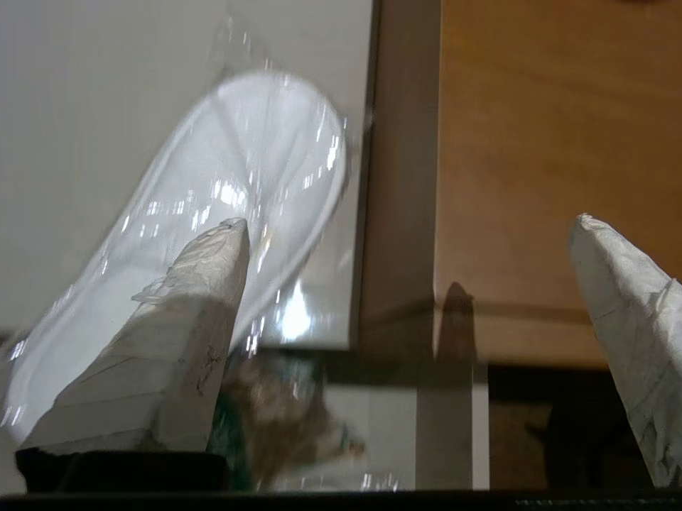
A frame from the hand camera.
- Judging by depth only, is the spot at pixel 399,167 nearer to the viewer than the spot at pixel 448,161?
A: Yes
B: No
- B
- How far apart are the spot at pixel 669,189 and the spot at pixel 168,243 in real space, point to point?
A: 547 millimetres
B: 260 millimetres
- B
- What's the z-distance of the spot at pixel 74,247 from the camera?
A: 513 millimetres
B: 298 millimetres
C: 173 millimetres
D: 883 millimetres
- B
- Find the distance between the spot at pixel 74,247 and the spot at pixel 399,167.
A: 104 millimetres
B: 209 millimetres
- B
